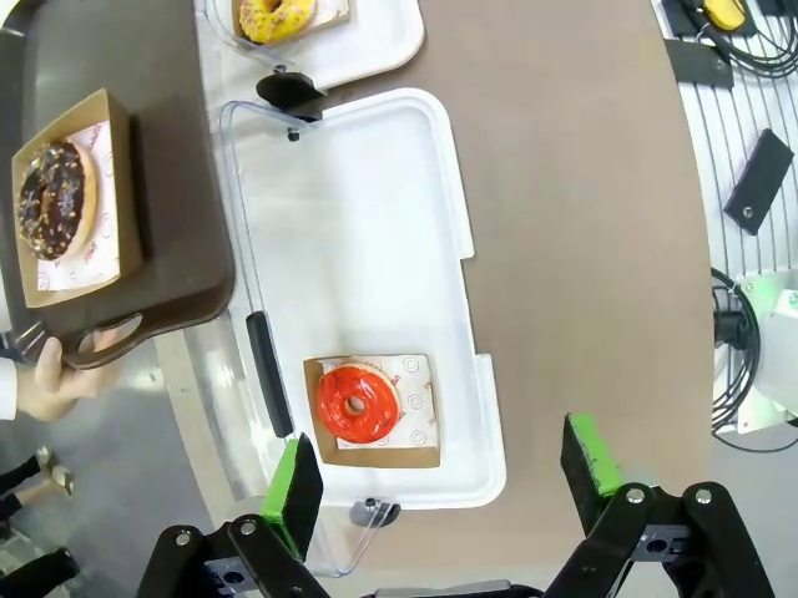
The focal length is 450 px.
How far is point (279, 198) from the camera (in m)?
0.462
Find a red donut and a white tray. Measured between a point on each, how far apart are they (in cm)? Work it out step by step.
Red donut: pixel (355, 398), depth: about 46.6 cm
White tray: pixel (350, 227), depth: about 45.8 cm
Difference across the image: about 17.7 cm
Depth difference = 46.6 - 45.8 = 0.8 cm
Distance = sqrt(difference across the image^2 + depth difference^2) = sqrt(17.7^2 + 0.8^2) = 17.7 cm
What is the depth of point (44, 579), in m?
1.438
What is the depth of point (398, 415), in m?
0.462
